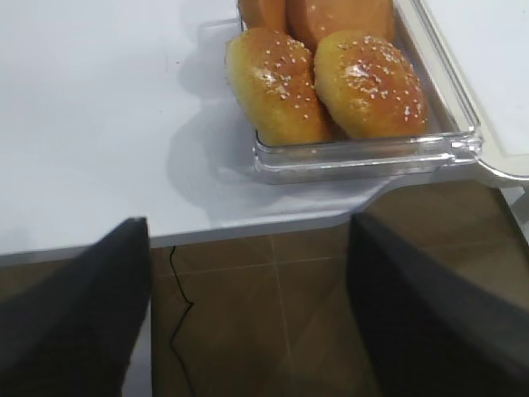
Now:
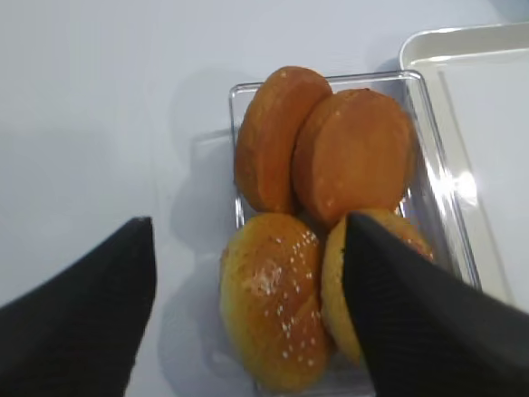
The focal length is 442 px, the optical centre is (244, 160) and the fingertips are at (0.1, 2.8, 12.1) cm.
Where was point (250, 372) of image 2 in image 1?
[252, 119]
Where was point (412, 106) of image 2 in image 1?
out of view
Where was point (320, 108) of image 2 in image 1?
out of view
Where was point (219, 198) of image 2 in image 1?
[222, 63]
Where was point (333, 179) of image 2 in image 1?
[324, 9]
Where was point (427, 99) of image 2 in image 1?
out of view
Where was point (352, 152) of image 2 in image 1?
out of view
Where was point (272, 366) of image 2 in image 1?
[272, 107]
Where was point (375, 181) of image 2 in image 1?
[360, 24]
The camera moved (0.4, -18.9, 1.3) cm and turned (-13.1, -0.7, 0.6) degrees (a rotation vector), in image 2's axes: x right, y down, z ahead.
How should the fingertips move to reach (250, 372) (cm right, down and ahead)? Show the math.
Same point in image 1: (252, 119)
Lens distortion: small
Corrected for the turn = (252, 119) rotated by (13.1, 0.7, -0.6) degrees = (257, 13)
Parallax in y = 13 - 372 = -359 px
Pixels from centre = 13 - 160 = -147 px
Depth = (focal length × move down - pixels from centre × move ahead) / parallax = (442 × (-18.9) - (-147) × 1.3) / (-359) = (-8353.8 - (-191.1)) / (-359) = -8162.7 / (-359) = 22.7 cm
Right of the camera ≈ 0.3 cm
Down from the camera ≈ 10.7 cm
From the fingertips = (right, down, depth) - fingertips = (0.3, 10.7, 22.7) - (0.1, 2.8, 12.1) = (0.2, 7.9, 10.6) cm
Is that point where the fingertips would close? no
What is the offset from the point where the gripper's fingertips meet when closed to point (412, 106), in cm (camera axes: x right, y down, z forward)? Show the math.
Same point in image 1: out of view, so can't triangulate
Depth by eye ≈ 31.5 cm
Right of the camera = (x - centre x) × depth / focal length = (412 - 244) × 31.5 / 442 = 12.0 cm
Down from the camera = (y - centre y) × depth / focal length = (106 - 160) × 31.5 / 442 = -3.8 cm
From the fingertips = (right, down, depth) - fingertips = (12.0, -3.8, 31.5) - (0.1, 2.8, 12.1) = (11.9, -6.6, 19.4) cm
Is that point where the fingertips would close? no
